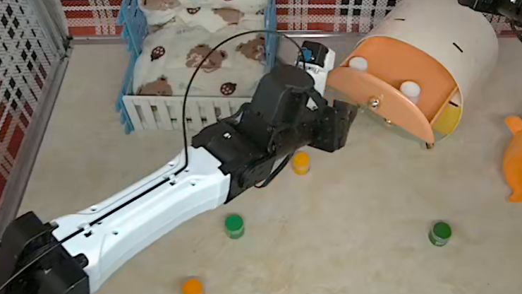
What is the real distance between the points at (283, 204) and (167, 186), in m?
0.479
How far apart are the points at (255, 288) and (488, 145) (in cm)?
54.5
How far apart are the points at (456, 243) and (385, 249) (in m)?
0.128
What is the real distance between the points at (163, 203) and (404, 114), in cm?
44.5
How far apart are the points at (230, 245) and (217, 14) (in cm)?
48.9
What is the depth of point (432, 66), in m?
0.875
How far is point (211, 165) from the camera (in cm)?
56.0
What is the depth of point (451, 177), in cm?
100.3
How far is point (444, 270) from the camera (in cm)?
89.5
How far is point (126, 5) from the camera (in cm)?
103.3
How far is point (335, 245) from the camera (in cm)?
91.7
